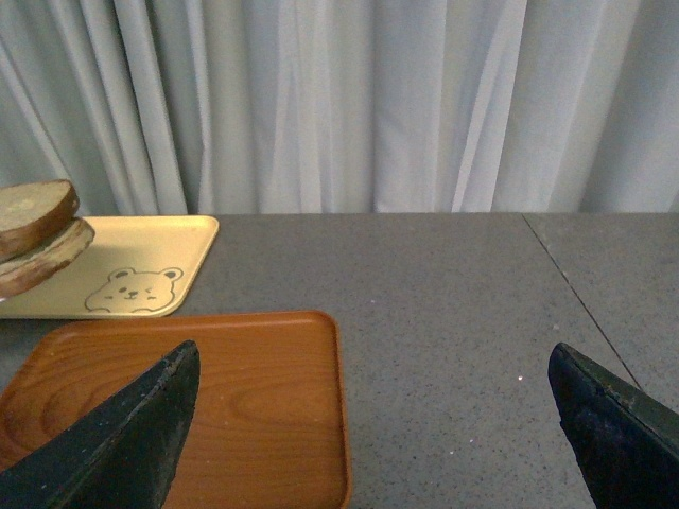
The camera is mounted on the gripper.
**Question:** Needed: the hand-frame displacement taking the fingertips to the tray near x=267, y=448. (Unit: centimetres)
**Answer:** 6.7 centimeters to the left, 23.3 centimeters down and 14.2 centimeters forward

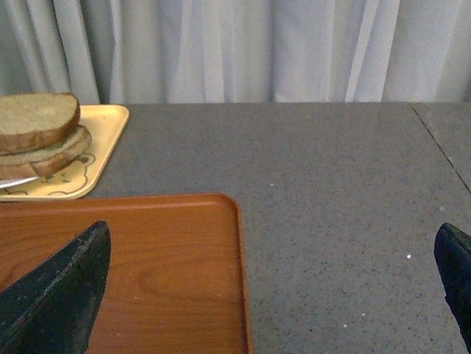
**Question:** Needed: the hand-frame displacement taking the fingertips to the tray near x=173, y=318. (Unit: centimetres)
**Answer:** 6.7 centimeters to the left, 23.2 centimeters down and 14.4 centimeters forward

